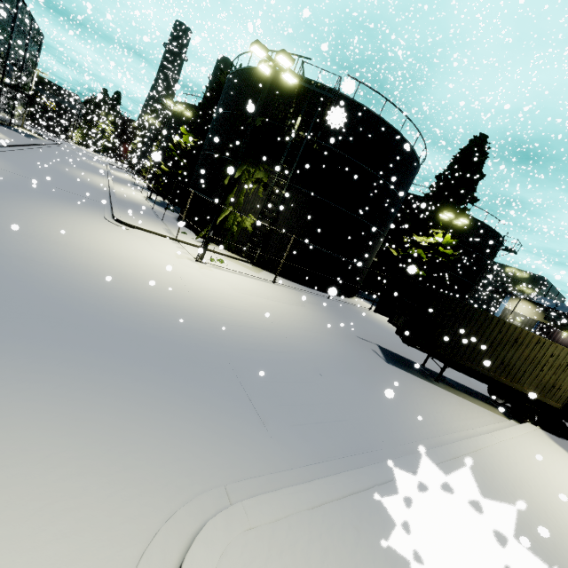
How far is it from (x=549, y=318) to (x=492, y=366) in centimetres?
4917

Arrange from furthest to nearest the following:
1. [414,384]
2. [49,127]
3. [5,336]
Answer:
[49,127] > [414,384] > [5,336]

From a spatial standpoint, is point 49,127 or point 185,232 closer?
point 185,232

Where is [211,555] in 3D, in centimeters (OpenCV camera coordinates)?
(-75, 280, 293)

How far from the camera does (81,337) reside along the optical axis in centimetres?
566

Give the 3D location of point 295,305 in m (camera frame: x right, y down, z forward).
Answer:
(0.59, 1.15, 15.00)

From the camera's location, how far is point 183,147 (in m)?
31.3

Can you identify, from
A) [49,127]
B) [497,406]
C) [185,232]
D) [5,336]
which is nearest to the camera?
[5,336]

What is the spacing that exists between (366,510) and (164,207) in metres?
31.1

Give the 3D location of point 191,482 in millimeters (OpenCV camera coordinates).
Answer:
(-1260, 2694, 3857)

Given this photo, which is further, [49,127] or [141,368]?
[49,127]

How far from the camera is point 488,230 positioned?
3105 cm

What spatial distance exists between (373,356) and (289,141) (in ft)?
45.9

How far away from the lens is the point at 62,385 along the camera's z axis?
4.44m

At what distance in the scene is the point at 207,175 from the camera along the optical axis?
2139 cm

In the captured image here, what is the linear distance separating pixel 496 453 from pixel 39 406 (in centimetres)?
1068

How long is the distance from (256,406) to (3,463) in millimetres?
3805

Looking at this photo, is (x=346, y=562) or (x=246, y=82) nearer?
(x=346, y=562)

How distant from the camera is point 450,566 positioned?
282 millimetres

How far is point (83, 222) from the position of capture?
13.1 metres

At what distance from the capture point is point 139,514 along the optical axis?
3256 millimetres

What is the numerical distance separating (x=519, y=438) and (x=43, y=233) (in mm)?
17950

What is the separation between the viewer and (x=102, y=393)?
4617 millimetres
